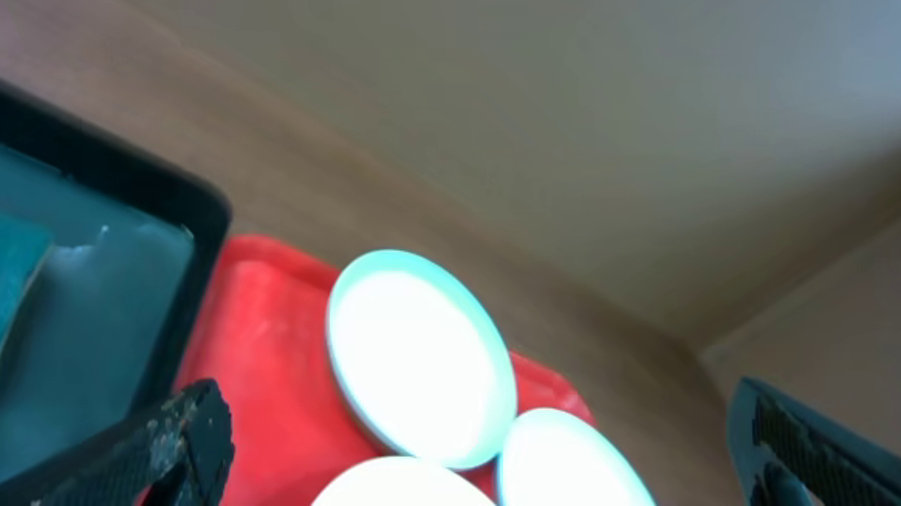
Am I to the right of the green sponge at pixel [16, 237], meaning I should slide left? yes
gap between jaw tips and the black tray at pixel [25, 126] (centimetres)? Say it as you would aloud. thirty-four centimetres
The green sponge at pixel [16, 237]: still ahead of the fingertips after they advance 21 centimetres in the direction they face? no
